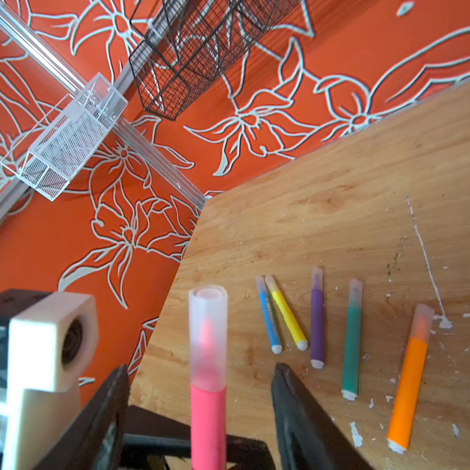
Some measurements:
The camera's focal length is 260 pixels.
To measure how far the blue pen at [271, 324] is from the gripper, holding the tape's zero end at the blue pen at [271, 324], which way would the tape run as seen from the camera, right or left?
left
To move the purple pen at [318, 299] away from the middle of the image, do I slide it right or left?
right
